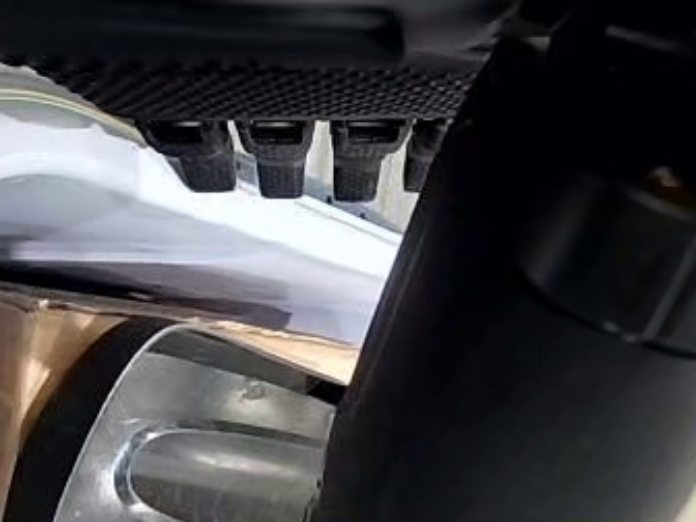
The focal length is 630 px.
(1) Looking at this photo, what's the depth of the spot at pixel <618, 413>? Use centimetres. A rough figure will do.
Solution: Approximately 7 centimetres.
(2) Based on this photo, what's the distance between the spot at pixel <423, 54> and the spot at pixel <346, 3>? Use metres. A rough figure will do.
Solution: Approximately 0.01 metres.
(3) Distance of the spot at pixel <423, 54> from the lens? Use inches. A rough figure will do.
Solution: 3 inches.
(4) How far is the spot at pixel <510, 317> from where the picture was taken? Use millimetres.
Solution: 68 millimetres, roughly.
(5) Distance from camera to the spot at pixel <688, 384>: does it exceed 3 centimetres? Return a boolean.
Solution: True
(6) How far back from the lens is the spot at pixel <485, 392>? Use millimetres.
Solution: Looks like 72 millimetres.
